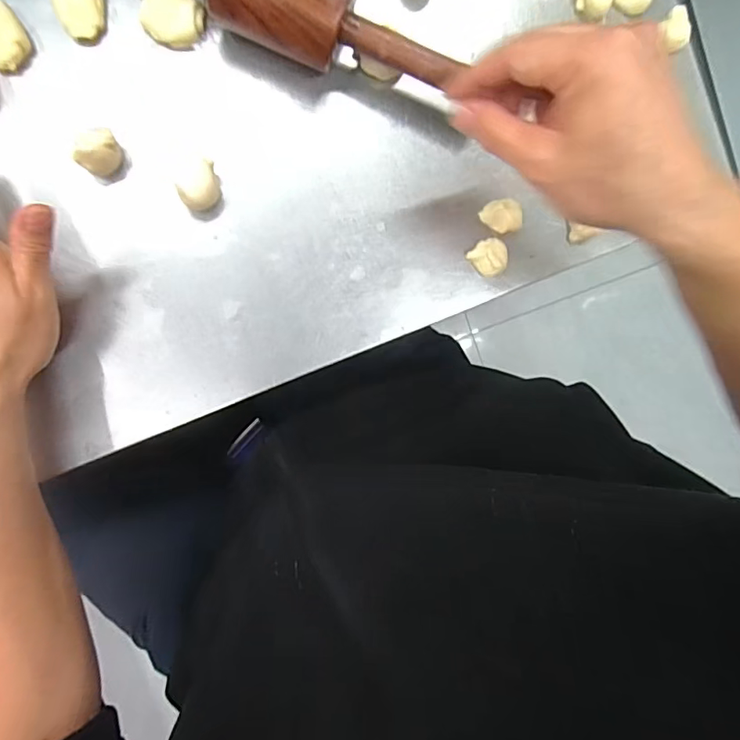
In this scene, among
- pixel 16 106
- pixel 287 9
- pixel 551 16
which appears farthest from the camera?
pixel 551 16

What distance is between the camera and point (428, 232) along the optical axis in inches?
15.45

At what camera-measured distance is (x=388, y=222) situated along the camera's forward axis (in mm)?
386

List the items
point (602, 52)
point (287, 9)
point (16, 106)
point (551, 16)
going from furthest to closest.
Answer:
point (551, 16), point (16, 106), point (287, 9), point (602, 52)

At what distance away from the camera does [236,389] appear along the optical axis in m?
0.375

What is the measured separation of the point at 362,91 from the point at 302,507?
313 mm

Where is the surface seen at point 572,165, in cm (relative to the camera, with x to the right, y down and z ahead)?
(9.9, -10.2, 25.8)

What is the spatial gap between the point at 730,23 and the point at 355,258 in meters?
1.582

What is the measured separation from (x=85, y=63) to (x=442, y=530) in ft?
1.398

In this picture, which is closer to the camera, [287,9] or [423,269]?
[287,9]

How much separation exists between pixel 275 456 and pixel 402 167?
0.265 m

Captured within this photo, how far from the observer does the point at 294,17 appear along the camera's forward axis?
1.016 ft

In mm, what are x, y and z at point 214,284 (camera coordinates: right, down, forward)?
(-120, -65, 369)

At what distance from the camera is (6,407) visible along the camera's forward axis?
0.292 metres

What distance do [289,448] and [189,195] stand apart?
23.0cm

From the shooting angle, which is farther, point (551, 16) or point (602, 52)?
point (551, 16)

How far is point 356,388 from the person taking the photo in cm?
46.3

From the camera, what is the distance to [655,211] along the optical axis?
0.256m

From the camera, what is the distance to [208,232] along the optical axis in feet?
1.208

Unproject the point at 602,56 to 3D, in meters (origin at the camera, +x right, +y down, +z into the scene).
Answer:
(0.102, -0.141, 0.232)

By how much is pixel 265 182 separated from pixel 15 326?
0.202 m

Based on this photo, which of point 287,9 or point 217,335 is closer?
point 287,9

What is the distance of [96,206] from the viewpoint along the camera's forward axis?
351mm
